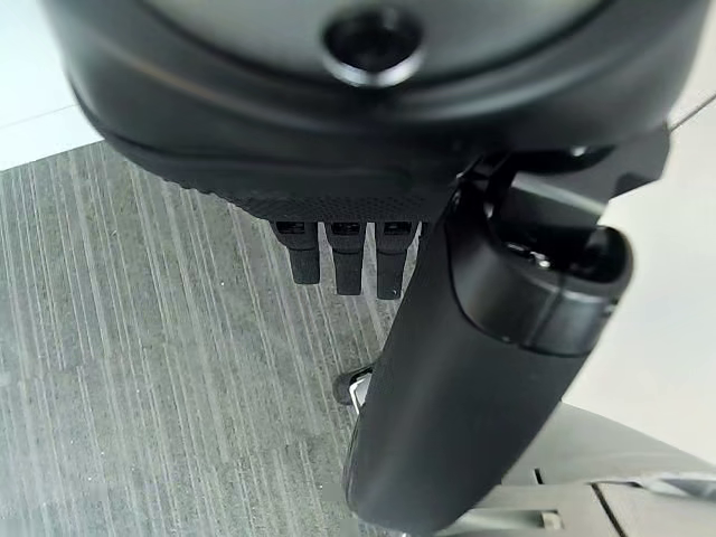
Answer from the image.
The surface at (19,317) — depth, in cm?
57.7 cm
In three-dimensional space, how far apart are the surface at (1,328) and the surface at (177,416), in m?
0.344 m
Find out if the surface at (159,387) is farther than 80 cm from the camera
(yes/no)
no
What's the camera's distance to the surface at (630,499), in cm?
9.2 cm
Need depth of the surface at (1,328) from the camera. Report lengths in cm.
57.3 cm
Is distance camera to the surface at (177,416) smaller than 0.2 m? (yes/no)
no
